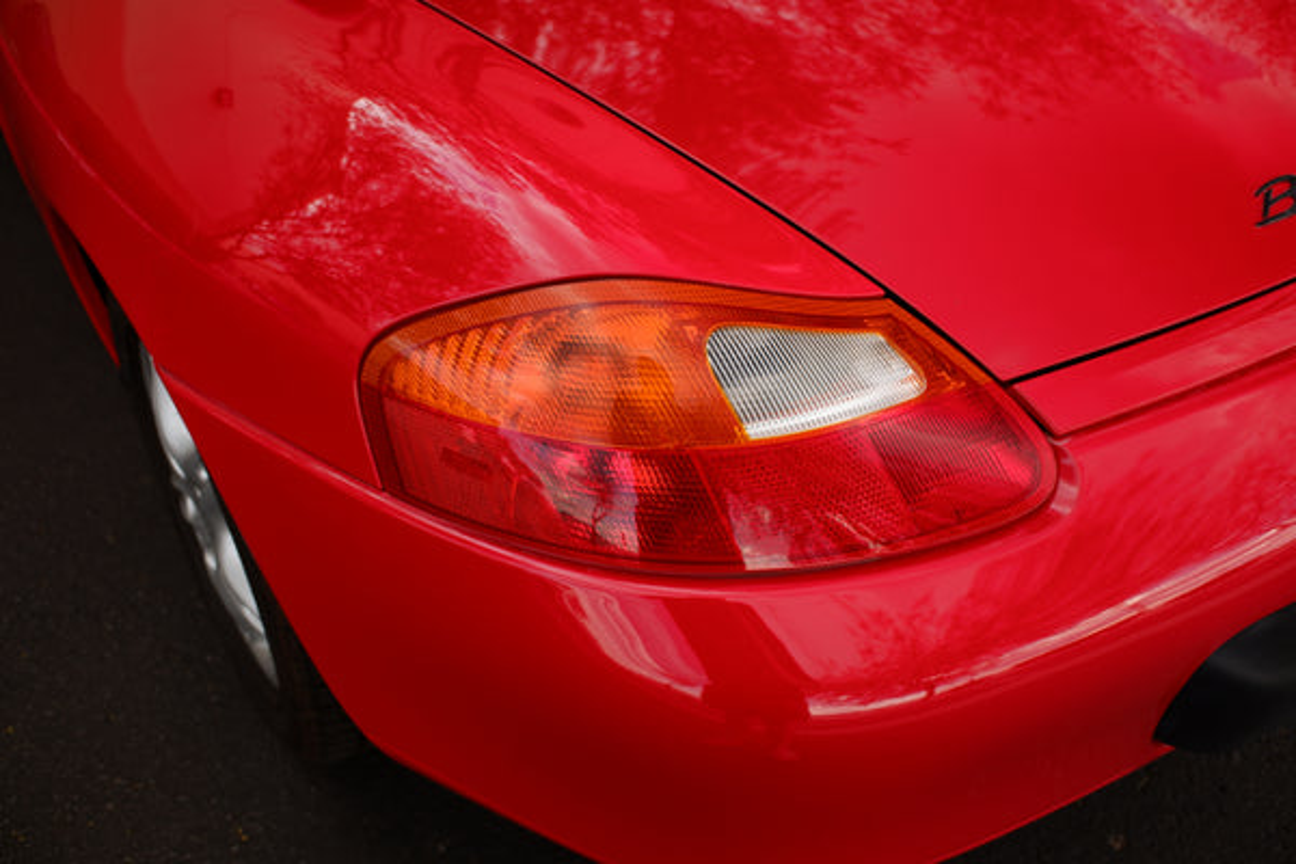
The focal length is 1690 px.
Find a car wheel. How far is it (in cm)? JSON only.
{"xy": [240, 590], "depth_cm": 148.2}
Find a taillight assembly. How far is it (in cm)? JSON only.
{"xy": [698, 428], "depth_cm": 107.4}
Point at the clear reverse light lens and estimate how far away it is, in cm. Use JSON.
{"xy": [806, 376], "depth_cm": 108.8}
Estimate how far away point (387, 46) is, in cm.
123.4
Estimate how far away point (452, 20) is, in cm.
126.4
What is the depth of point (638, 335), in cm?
108.1
